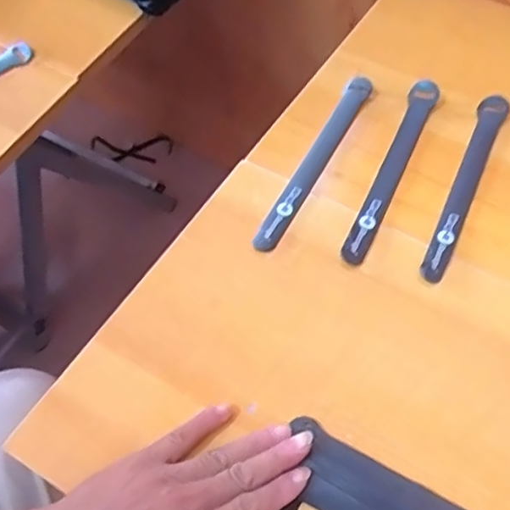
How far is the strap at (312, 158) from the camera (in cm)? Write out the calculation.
Edge pixels: (366, 77), (258, 251)
Physical size ~ 17.4 cm
Size in the image = sqrt((366 - 258)**2 + (251 - 77)**2) = 205 px
Focal length ~ 580 px
Distance from the camera = focal length * physical size / size in the image = 580 * 17.4 / 205 = 49.2 cm
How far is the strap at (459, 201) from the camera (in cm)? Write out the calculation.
Edge pixels: (498, 95), (424, 280)
Physical size ~ 16.4 cm
Size in the image = sqrt((498 - 424)**2 + (280 - 95)**2) = 199 px
Distance from the camera = focal length * physical size / size in the image = 580 * 16.4 / 199 = 47.8 cm
